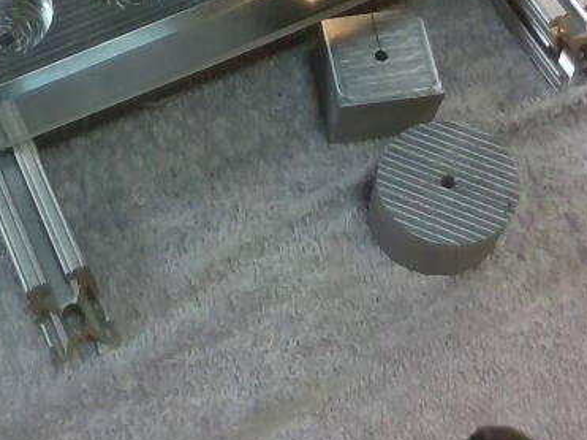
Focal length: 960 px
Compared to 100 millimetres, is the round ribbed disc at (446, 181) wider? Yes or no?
No.

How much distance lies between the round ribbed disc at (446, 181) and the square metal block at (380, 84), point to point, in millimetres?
About 44 millimetres.

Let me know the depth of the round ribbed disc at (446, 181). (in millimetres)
About 344 millimetres.

